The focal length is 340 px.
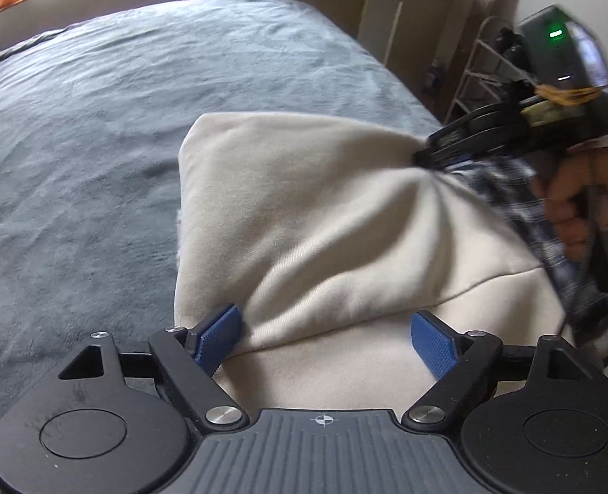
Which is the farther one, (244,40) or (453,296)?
(244,40)

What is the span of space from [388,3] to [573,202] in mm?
1544

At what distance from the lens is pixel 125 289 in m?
0.366

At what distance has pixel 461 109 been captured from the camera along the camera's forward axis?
1.422m

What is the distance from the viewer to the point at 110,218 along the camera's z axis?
0.420 meters

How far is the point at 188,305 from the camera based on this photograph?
0.163m

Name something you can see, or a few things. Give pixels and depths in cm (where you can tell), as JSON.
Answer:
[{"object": "grey-blue fleece blanket", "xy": [117, 125], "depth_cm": 53.3}, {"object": "cream sweatshirt", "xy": [324, 231]}]

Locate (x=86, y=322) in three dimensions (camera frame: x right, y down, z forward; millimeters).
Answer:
(-250, 88, 334)

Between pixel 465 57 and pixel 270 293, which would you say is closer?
pixel 270 293

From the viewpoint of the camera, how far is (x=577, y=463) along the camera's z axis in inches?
1.55

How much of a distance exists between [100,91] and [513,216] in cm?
78.5

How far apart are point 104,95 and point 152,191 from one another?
348mm

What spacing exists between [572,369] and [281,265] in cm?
13.6

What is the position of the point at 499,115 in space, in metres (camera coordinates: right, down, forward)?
(0.124, -0.084, 0.184)

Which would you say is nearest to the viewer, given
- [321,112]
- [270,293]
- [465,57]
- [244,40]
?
[270,293]

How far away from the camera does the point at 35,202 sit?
42.2 cm

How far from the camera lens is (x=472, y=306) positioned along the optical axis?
0.586 feet

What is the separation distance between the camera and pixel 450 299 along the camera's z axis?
0.188 metres
